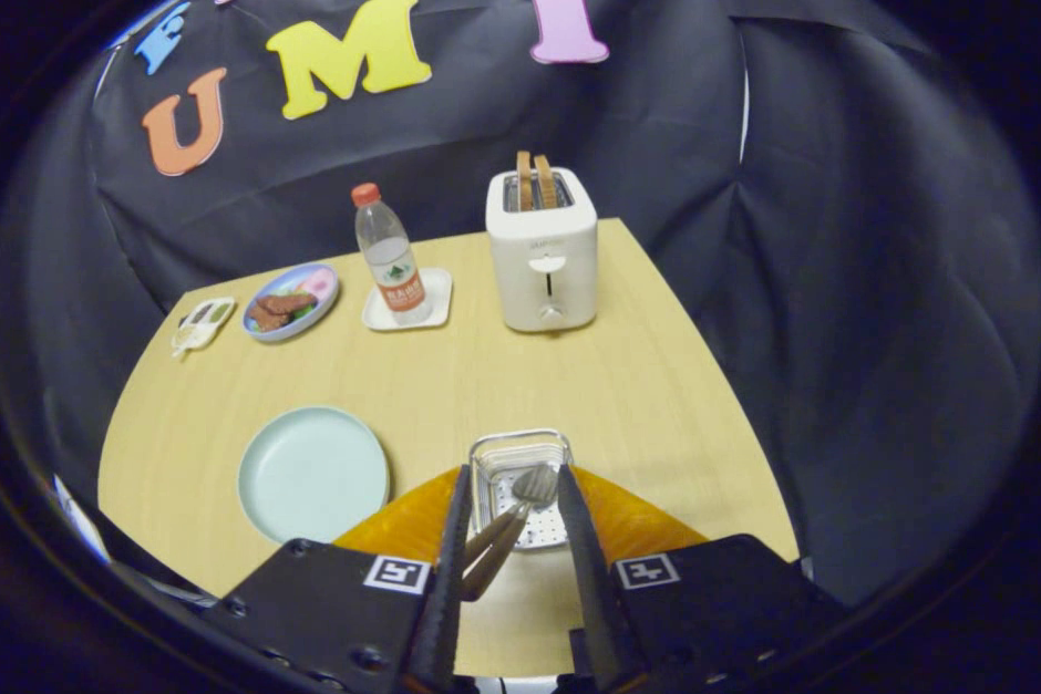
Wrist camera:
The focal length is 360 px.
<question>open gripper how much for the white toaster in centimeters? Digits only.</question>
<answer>10.9</answer>
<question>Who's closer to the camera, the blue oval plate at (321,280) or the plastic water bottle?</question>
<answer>plastic water bottle</answer>
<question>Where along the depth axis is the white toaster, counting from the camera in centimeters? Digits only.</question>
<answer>36.0</answer>
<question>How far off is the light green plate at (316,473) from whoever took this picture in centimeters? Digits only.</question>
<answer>31.7</answer>
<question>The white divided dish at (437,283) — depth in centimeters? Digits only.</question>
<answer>56.1</answer>
